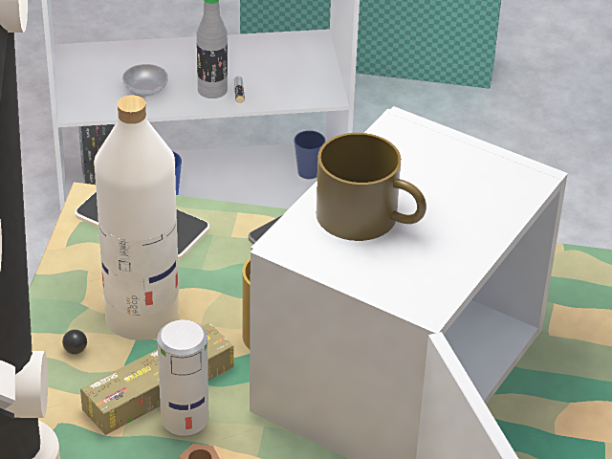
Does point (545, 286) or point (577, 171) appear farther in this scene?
point (577, 171)

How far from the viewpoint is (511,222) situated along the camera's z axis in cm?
181.0

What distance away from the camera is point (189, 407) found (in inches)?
73.05

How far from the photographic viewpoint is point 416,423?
1.774 m

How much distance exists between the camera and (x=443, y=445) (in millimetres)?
1708

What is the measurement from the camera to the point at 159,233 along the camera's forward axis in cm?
190.4

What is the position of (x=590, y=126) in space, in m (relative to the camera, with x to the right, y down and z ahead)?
(0.642, -0.232, 3.871)

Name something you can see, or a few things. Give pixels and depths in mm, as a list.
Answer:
- ball (75, 341): 1961 mm
- bottle (137, 226): 1885 mm

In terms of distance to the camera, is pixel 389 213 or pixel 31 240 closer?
pixel 389 213

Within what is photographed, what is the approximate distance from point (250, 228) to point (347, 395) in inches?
15.94

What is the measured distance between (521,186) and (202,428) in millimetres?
438

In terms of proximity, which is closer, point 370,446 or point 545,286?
point 370,446

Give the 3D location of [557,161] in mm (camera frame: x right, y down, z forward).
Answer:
(554, -150, 3774)

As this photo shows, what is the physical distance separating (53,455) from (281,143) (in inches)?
80.07

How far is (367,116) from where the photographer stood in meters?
3.879

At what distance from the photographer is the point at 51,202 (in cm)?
362.5

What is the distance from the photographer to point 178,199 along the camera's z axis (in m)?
2.194

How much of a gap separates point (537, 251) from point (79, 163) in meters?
1.927
